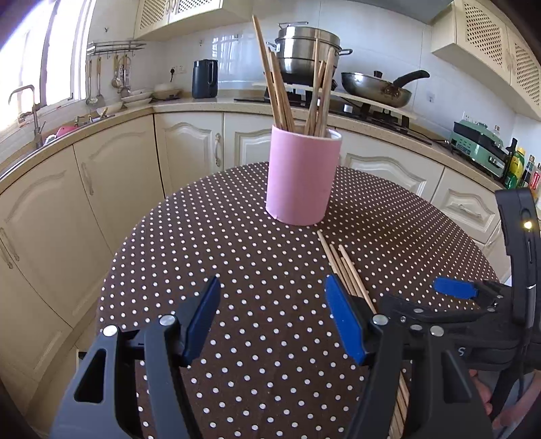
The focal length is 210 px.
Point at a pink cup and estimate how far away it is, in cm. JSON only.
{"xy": [303, 163], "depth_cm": 20.8}
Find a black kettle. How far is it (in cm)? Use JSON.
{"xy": [205, 69], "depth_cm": 81.9}
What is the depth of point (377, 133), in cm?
54.4
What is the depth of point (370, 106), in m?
0.769
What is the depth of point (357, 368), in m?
0.123
